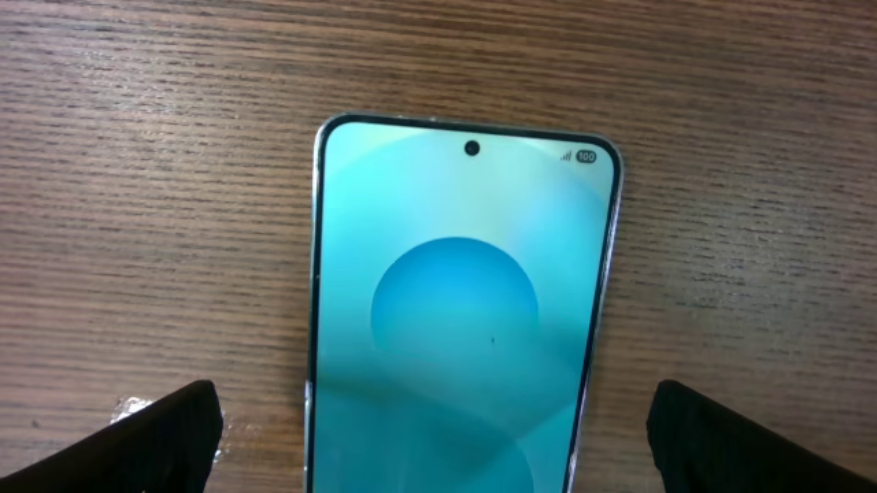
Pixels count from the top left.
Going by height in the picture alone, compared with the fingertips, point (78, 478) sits lower.
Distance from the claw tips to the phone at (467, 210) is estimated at 1.8in.
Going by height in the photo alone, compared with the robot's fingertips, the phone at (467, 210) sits higher.
